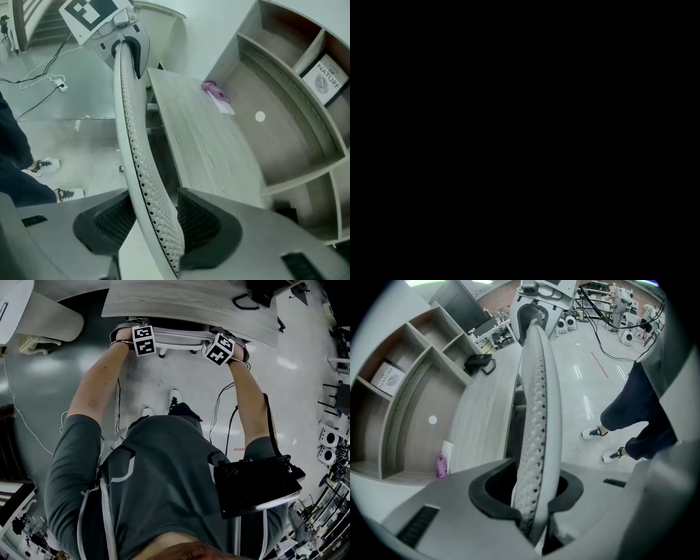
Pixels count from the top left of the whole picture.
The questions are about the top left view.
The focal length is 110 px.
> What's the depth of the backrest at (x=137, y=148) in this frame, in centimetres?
Along the camera's viewing axis, the backrest at (x=137, y=148) is 8.6 cm out.
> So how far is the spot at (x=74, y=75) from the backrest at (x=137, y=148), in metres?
The vector from the spot at (x=74, y=75) to the backrest at (x=137, y=148) has a length of 1.365 m.
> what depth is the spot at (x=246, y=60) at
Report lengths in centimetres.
The estimated depth of the spot at (x=246, y=60) from the camera is 46.3 cm.
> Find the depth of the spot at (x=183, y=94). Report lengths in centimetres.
The spot at (x=183, y=94) appears at a camera distance of 47.3 cm.
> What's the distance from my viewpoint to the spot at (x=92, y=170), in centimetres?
In camera coordinates, the spot at (x=92, y=170) has a depth of 72.7 cm.
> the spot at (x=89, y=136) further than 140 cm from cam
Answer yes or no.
No.
